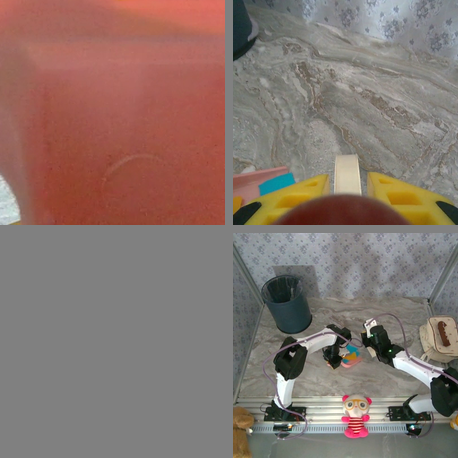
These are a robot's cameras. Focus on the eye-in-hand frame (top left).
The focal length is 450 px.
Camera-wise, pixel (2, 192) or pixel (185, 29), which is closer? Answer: I'd say pixel (185, 29).
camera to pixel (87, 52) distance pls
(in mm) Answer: I'd say 55 millimeters.
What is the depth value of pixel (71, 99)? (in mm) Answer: Pixel (71, 99) sits about 55 millimeters away.
